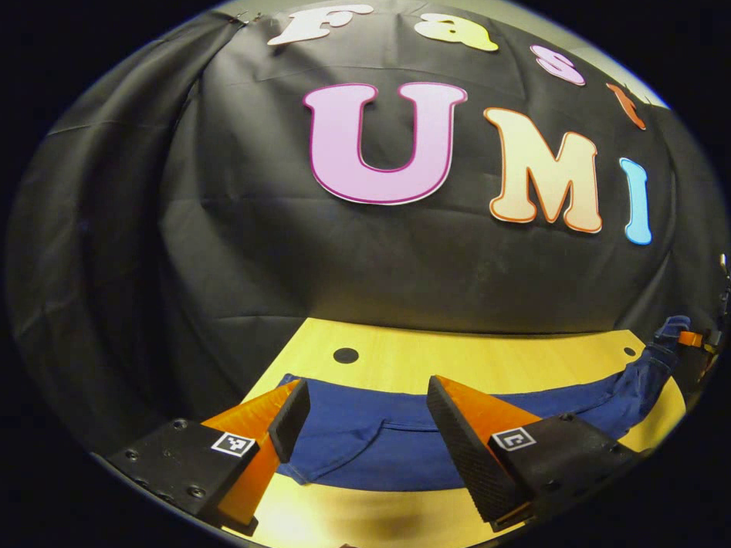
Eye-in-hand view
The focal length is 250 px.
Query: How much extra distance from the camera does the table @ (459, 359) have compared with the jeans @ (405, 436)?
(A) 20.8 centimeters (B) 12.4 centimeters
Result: (A) 20.8 centimeters
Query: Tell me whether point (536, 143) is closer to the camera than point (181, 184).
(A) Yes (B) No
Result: (A) Yes
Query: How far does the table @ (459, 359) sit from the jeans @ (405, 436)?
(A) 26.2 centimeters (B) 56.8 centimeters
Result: (A) 26.2 centimeters
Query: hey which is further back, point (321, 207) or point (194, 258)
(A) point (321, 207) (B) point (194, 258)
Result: (B) point (194, 258)
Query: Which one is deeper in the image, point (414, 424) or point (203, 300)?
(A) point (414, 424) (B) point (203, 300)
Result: (B) point (203, 300)
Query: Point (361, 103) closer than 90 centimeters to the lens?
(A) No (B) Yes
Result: (B) Yes
